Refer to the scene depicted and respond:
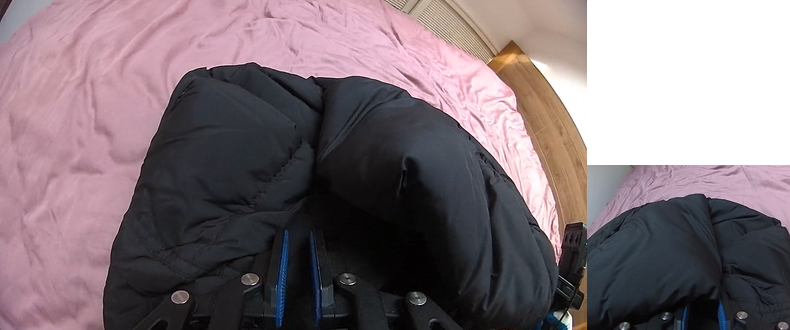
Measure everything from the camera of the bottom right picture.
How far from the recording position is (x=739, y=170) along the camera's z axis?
31.6 centimetres

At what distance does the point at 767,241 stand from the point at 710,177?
30.3 cm

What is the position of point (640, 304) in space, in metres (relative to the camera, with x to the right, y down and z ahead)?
(-0.032, 0.036, 0.079)

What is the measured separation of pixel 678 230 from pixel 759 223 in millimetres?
140

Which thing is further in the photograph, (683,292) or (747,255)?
(747,255)

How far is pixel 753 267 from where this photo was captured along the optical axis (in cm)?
13.9

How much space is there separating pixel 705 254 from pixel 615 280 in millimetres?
72

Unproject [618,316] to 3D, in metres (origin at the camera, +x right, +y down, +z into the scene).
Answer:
(-0.049, 0.046, 0.077)

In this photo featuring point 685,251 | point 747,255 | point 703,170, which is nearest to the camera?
point 685,251

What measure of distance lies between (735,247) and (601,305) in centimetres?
15.4

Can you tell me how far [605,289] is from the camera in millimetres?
83

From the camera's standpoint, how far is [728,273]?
0.499 feet

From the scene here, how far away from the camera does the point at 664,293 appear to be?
0.08 meters

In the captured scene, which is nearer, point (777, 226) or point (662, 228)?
point (662, 228)

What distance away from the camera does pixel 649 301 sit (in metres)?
0.08

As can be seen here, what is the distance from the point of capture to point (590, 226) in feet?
2.58

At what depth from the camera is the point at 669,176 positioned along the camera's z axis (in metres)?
0.52

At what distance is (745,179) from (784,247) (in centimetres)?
23.5

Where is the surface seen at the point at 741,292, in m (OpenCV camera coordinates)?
(0.056, 0.047, 0.133)

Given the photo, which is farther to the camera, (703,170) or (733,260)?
(703,170)

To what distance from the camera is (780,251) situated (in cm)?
13.9

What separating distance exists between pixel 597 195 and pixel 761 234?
1425 mm

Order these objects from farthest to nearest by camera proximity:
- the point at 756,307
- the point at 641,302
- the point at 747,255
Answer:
the point at 747,255 → the point at 756,307 → the point at 641,302
